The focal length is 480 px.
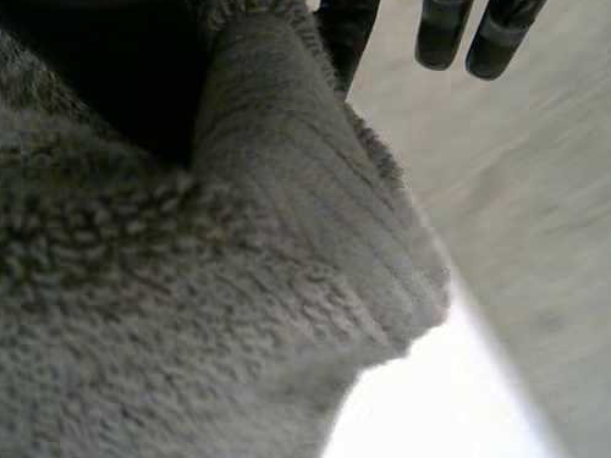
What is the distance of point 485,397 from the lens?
528 millimetres

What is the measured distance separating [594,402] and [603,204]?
0.731 ft

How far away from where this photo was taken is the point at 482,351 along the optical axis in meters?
0.588

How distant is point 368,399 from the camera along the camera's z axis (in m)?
0.394

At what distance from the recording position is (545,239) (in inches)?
23.41

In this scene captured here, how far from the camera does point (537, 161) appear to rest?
605 millimetres

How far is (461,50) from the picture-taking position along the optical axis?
0.677 m

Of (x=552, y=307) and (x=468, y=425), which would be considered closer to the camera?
(x=468, y=425)

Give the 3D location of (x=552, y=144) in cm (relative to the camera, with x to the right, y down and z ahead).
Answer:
(30.4, -10.4, 59.4)

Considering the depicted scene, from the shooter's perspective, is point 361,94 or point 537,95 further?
point 361,94

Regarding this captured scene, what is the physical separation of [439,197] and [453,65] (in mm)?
190

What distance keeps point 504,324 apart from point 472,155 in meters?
0.225

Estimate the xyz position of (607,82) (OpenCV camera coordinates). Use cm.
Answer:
(35.1, -17.1, 55.7)

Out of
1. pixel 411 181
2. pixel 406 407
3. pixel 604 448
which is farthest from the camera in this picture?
pixel 411 181

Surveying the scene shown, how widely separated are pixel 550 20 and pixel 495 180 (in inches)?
8.34

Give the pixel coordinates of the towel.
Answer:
(149,319)

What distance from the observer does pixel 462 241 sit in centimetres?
66.2

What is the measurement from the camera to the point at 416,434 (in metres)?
0.408
